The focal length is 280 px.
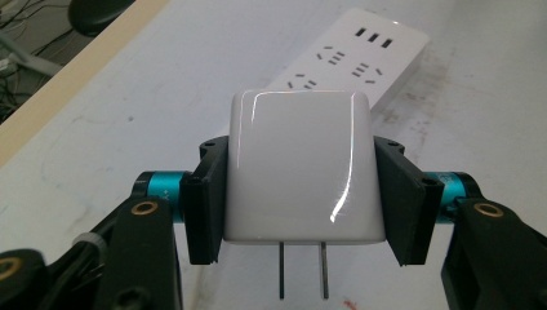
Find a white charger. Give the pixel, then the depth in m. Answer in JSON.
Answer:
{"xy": [299, 169], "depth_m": 0.091}

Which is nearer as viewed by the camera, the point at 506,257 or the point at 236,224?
the point at 506,257

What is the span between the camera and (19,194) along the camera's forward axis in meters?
0.27

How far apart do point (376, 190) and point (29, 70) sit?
1.97 meters

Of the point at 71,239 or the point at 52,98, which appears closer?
the point at 71,239

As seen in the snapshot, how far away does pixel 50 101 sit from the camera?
0.34m

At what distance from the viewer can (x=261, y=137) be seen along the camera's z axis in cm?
9.5

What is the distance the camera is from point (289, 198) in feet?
0.29

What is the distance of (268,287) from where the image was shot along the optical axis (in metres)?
0.19

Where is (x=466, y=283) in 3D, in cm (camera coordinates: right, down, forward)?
(4.7, 3.1, 6.6)

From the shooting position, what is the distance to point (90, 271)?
0.06 m

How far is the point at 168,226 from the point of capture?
0.06 metres

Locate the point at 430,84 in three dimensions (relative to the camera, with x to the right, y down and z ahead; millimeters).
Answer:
(149, -66, 261)

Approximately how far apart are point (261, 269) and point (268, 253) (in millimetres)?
12

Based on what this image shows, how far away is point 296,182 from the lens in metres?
0.09

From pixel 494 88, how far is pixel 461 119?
49mm

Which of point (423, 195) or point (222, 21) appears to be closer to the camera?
point (423, 195)

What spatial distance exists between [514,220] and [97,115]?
0.35 metres
